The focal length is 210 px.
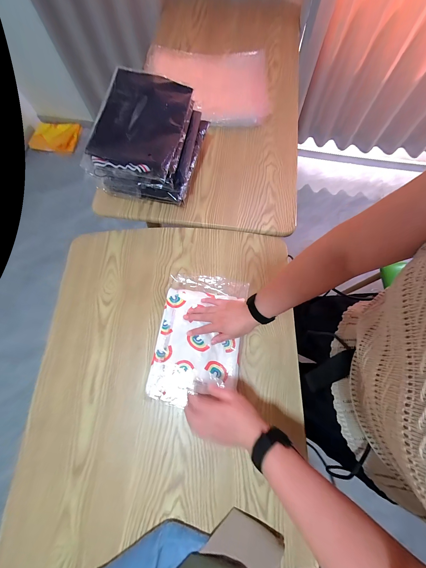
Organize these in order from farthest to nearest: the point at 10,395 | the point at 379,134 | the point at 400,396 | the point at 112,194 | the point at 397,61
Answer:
the point at 379,134
the point at 10,395
the point at 397,61
the point at 112,194
the point at 400,396

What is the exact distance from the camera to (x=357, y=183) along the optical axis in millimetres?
1614

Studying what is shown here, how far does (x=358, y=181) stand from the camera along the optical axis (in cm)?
160.7

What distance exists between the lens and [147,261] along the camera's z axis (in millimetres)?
571

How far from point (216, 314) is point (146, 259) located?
246 millimetres

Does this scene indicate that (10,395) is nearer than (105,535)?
No

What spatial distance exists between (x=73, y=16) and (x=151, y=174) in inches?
49.86

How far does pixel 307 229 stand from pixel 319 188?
457 mm

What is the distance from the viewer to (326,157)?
1.612 meters

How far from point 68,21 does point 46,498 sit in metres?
1.837

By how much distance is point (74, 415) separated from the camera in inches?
18.01

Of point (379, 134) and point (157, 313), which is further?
point (379, 134)

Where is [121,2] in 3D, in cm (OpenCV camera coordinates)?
(-40.2, -123.1, 93.5)

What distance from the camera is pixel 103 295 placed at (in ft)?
1.772

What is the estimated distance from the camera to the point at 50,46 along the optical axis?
1.097 m

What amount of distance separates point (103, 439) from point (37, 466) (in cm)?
14.1

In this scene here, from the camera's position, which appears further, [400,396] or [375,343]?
[375,343]

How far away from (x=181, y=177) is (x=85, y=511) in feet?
2.394

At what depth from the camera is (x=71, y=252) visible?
572mm

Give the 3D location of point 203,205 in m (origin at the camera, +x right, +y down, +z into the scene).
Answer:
(-0.027, -0.223, 0.604)

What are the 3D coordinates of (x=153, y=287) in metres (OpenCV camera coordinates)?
(-0.153, 0.010, 0.551)

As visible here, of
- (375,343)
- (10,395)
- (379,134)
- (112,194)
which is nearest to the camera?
(375,343)

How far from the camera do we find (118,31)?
1031 millimetres
